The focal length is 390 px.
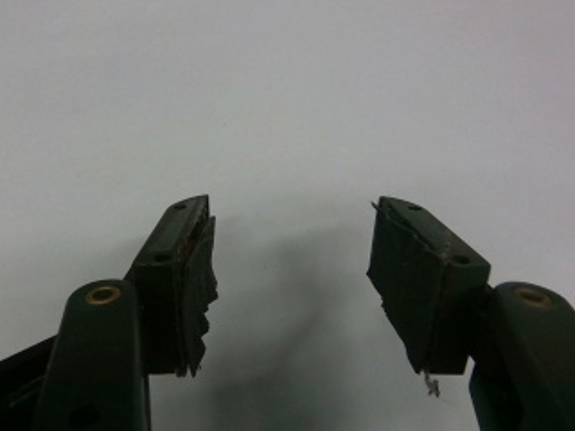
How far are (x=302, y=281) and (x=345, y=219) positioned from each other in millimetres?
31

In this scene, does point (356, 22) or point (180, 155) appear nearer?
point (180, 155)

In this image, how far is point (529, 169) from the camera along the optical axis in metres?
0.171

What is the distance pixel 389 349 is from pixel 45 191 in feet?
0.484

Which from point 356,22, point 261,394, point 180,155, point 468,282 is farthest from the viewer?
point 356,22

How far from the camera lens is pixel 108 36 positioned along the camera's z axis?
0.199 meters

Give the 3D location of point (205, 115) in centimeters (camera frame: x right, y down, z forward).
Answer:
(-3.8, -4.6, 17.7)

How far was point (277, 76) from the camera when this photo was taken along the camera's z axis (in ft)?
0.629

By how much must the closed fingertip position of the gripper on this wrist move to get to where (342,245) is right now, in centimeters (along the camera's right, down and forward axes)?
(2.0, 0.5, 3.9)

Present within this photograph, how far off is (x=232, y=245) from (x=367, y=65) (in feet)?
0.379

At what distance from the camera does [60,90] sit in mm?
180

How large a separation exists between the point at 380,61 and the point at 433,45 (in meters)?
0.032

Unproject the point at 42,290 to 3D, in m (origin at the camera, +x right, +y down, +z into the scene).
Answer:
(-0.090, 0.027, 0.135)

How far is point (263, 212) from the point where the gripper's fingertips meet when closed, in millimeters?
45

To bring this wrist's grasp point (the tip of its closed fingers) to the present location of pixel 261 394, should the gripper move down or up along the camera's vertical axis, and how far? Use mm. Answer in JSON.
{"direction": "down", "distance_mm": 52}

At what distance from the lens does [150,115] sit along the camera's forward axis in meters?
0.175

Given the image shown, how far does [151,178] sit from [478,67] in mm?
167

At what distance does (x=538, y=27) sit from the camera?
21.6 cm

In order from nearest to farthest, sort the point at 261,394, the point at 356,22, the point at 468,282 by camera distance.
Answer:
the point at 468,282
the point at 261,394
the point at 356,22

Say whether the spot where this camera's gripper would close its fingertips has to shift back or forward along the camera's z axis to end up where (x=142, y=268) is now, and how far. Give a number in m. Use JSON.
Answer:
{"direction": "back", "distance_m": 0.040}

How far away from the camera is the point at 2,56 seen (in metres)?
0.188

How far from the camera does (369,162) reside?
16.9cm

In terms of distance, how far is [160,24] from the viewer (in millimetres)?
206

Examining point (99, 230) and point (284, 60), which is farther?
point (284, 60)

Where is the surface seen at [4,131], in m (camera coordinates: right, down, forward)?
(-0.129, -0.038, 0.166)

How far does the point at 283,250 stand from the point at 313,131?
0.059m
